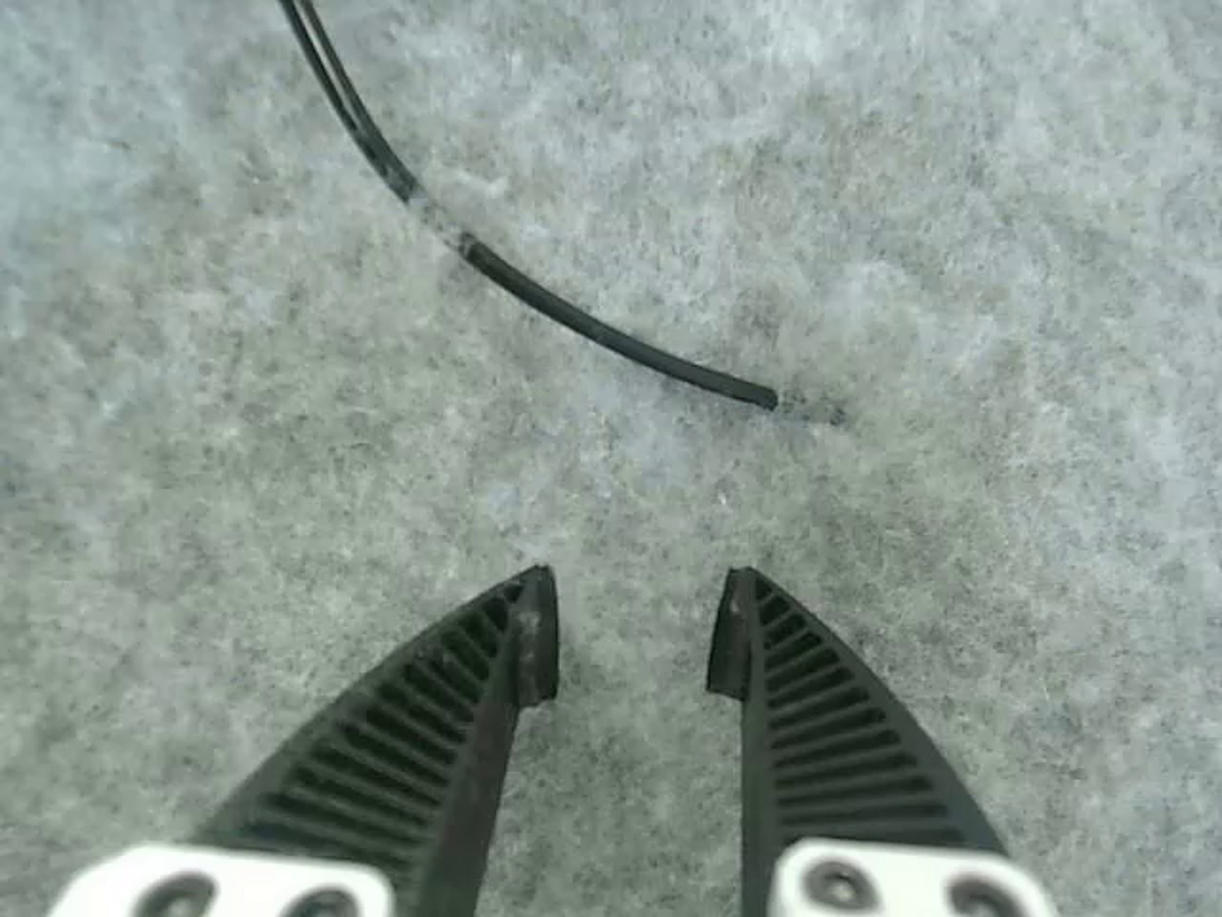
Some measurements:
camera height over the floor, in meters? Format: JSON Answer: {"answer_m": 0.127}
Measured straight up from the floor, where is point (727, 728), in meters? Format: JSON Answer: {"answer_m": 0.000}
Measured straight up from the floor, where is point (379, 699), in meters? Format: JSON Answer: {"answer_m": 0.030}
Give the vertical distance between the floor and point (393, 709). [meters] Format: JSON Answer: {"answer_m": 0.030}
